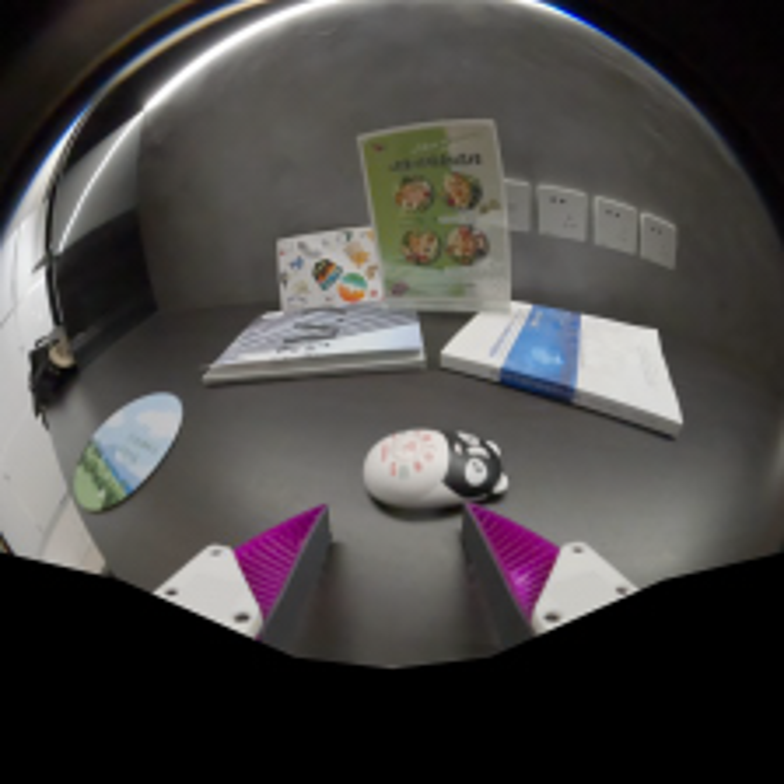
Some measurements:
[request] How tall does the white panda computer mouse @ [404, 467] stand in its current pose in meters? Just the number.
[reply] 0.034
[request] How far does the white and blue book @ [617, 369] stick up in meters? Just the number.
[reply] 0.033
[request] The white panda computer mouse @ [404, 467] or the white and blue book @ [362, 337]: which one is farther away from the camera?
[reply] white and blue book
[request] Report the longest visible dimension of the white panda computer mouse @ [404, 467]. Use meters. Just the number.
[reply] 0.097
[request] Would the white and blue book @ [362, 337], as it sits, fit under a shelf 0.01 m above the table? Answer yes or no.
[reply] no
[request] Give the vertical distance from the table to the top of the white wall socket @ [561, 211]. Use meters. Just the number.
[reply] 0.230
